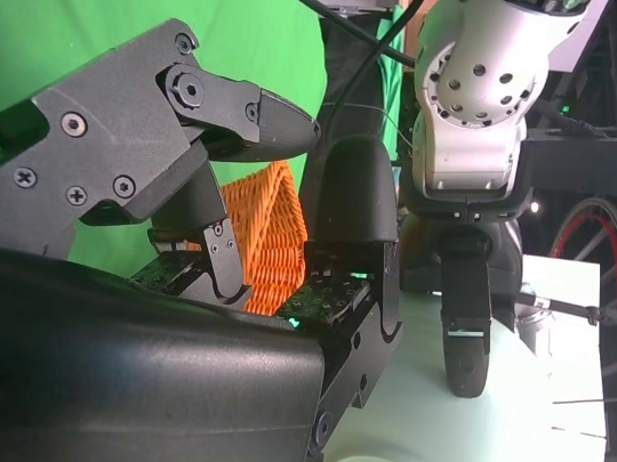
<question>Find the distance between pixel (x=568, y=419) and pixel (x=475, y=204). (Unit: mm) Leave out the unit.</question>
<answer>1860</answer>
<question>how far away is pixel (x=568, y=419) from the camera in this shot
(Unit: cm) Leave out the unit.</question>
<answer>167.3</answer>
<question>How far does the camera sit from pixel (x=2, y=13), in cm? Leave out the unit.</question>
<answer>21.2</answer>
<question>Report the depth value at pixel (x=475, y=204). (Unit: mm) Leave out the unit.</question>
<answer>253</answer>
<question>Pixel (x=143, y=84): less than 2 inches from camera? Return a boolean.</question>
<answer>False</answer>
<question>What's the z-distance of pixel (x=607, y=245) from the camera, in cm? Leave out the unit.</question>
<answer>406.3</answer>
